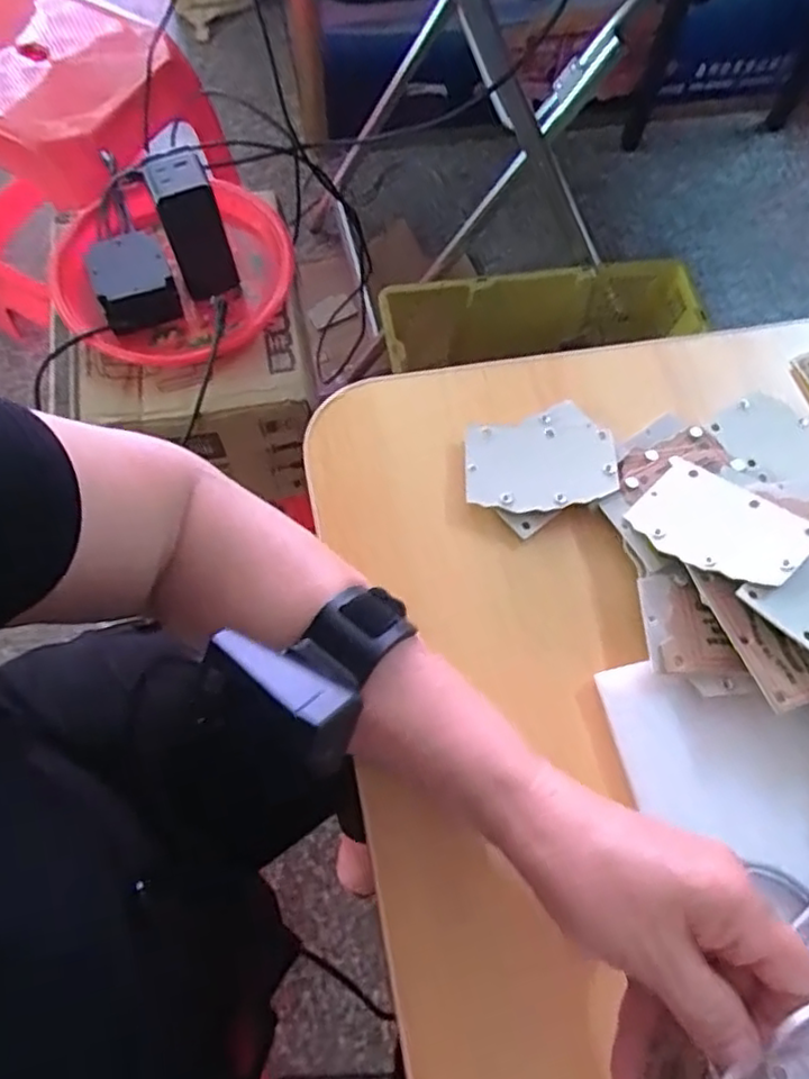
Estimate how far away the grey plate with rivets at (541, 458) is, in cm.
41.0
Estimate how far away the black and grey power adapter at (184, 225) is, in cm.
71.0
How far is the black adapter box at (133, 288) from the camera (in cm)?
71.5
